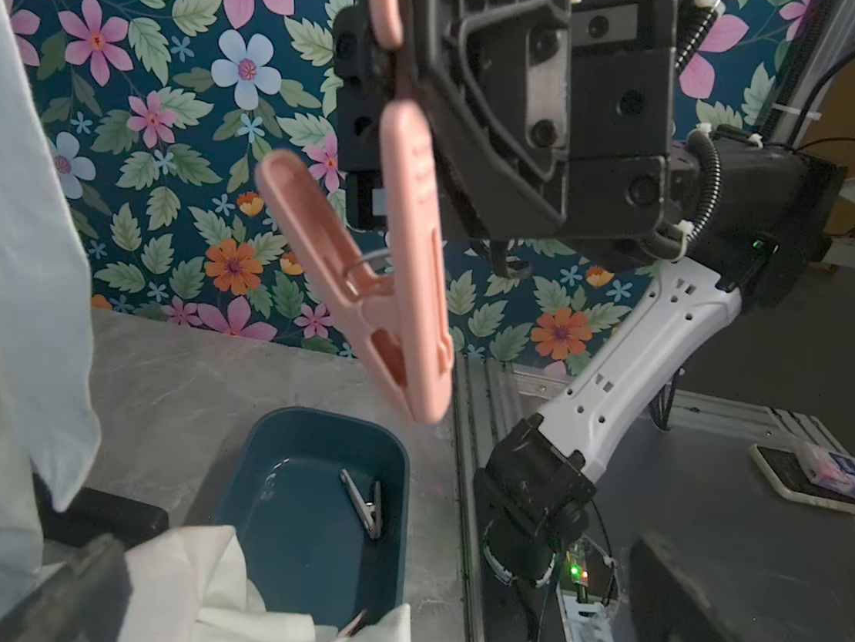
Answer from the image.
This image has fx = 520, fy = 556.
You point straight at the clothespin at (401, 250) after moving 0.2 cm right and 5.2 cm up.
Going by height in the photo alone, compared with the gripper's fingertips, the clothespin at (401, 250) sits higher.
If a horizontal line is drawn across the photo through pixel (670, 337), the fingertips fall below it.
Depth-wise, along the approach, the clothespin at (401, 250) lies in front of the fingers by 1.7 cm.
